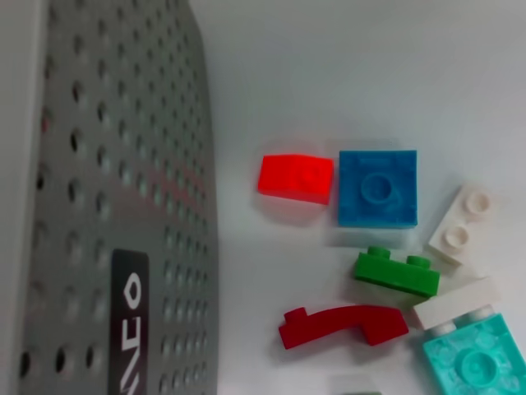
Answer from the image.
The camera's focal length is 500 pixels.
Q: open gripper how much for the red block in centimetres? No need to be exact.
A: 2 cm
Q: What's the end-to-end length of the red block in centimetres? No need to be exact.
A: 3 cm
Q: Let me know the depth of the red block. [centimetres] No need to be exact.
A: 21 cm
